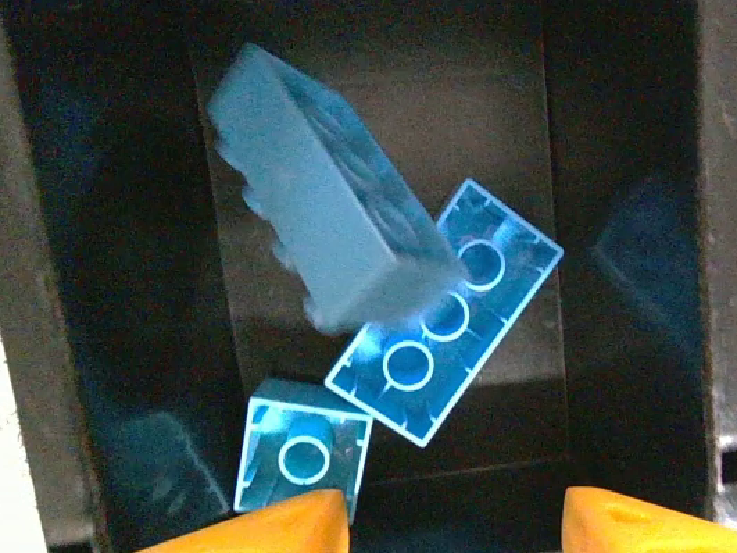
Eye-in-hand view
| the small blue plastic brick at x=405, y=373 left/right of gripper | left |
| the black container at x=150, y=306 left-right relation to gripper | left |
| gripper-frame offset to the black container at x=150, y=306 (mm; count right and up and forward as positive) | [-62, 26, 29] |
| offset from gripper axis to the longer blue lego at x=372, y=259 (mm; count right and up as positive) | [-17, 34] |
